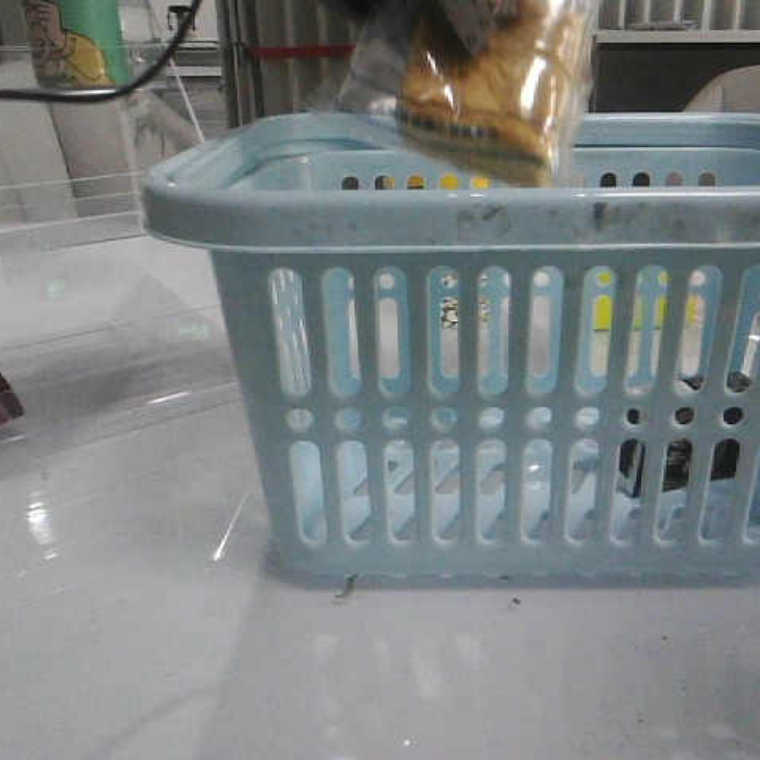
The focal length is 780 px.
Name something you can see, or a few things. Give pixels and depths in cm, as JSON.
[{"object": "green yellow cartoon can", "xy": [73, 45], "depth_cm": 57.1}]
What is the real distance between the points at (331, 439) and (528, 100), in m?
0.168
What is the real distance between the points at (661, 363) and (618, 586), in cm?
11.7
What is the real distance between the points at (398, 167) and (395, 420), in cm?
20.3
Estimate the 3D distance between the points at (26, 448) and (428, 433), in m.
0.296
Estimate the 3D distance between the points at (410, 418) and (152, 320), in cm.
45.6
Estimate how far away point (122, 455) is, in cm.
46.5
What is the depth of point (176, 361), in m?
0.585
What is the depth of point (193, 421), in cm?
50.3
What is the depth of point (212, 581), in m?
0.360
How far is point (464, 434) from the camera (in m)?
0.314
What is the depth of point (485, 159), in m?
0.458
